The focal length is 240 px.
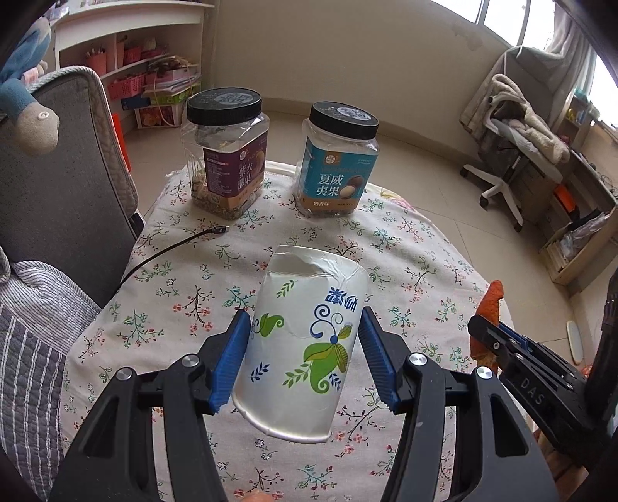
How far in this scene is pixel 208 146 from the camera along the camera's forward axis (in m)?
0.237

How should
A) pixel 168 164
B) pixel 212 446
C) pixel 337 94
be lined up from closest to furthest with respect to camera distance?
pixel 212 446, pixel 168 164, pixel 337 94

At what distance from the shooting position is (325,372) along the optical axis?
90 mm

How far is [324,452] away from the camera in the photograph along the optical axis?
17.2cm

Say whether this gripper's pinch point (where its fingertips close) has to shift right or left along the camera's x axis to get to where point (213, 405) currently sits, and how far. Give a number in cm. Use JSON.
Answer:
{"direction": "left", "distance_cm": 2.8}

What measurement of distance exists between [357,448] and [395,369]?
18.9cm

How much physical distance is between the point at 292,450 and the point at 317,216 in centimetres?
31.0

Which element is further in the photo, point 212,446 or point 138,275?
point 138,275

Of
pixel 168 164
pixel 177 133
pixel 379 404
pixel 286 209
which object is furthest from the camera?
pixel 177 133

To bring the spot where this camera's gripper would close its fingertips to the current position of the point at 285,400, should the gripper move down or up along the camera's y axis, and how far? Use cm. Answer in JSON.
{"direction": "down", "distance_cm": 2.4}

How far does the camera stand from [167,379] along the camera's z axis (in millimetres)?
60

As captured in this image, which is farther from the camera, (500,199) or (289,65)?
(500,199)

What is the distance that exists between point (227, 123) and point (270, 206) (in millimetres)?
152

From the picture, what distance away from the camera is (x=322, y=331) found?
9.5 centimetres

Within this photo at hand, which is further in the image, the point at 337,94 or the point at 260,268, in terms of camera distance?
the point at 337,94

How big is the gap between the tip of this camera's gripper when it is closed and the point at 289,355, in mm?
40

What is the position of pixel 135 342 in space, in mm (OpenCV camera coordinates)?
(-185, 95, 201)

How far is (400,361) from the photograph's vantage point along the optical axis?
7.6cm

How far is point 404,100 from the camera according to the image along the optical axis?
1.154 meters

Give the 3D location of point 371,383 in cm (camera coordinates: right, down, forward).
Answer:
(7.2, 13.8, 22.5)

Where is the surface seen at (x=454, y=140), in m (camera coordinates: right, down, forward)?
(1.034, -0.799, 1.267)

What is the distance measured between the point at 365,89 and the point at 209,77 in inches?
37.27

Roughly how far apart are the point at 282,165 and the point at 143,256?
0.941 ft

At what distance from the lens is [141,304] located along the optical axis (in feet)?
0.732

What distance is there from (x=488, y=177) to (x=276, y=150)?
131.4cm

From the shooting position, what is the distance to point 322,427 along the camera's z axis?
3.21 inches

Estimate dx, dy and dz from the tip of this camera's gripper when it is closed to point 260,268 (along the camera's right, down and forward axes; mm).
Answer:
(-53, -19, 156)
